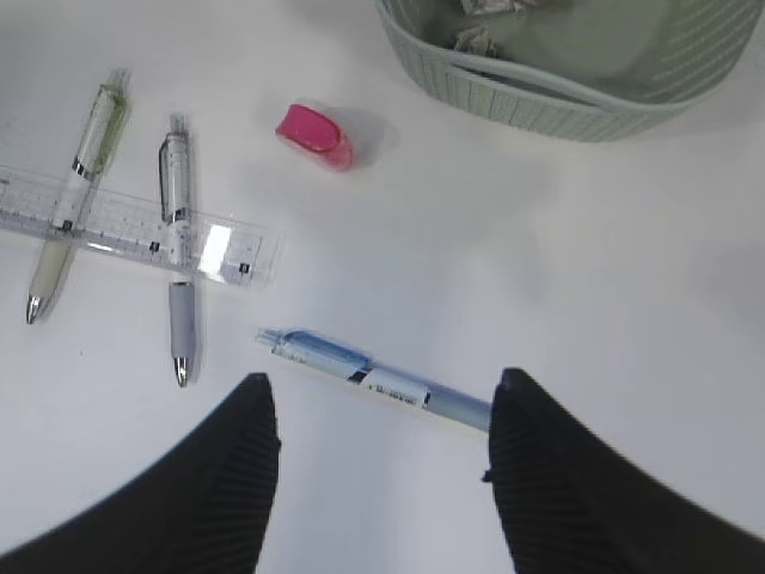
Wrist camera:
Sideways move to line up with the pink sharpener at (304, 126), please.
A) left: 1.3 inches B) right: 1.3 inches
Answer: A
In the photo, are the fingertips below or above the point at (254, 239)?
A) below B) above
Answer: A
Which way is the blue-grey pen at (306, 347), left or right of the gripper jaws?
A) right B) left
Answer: B
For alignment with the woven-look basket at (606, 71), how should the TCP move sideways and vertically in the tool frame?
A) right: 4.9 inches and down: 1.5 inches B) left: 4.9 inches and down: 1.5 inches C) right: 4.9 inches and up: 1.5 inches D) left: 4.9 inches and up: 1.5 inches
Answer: C
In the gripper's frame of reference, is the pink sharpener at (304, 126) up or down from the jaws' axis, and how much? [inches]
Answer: Up: 0.6 inches.
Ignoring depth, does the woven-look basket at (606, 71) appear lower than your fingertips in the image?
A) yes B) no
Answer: B
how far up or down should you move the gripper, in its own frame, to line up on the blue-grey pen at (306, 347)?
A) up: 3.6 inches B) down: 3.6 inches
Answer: B
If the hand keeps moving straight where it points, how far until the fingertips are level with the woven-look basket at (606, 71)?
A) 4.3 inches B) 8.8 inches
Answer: B
